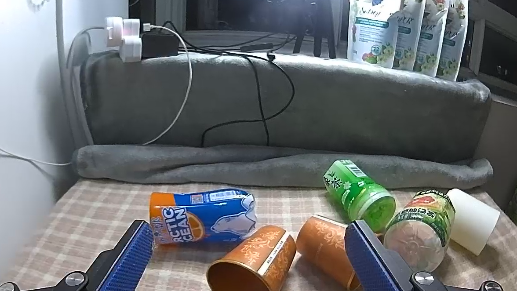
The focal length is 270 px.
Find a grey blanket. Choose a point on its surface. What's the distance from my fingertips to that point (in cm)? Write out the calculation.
Where the fingertips would meet: pixel (249, 219), depth ≈ 13.1 cm
Grey blanket: pixel (236, 165), depth ≈ 43.8 cm
Ahead = object depth - fingertip depth = 43.8 - 13.1 = 30.7 cm
Right of the fingertips ≈ -2.1 cm
Down from the fingertips ≈ -0.9 cm
Straight-line distance = √(ahead² + right² + down²) = √(30.7² + (-2.1)² + (-0.9)²) = 30.8 cm
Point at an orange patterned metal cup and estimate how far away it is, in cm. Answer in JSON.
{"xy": [265, 272], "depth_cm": 21.8}
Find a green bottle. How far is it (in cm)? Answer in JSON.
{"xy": [365, 201], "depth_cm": 32.6}
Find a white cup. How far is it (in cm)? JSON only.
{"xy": [475, 218], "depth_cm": 27.0}
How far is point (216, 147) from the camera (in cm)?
45.2
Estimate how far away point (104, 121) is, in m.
0.45
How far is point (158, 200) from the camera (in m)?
0.30
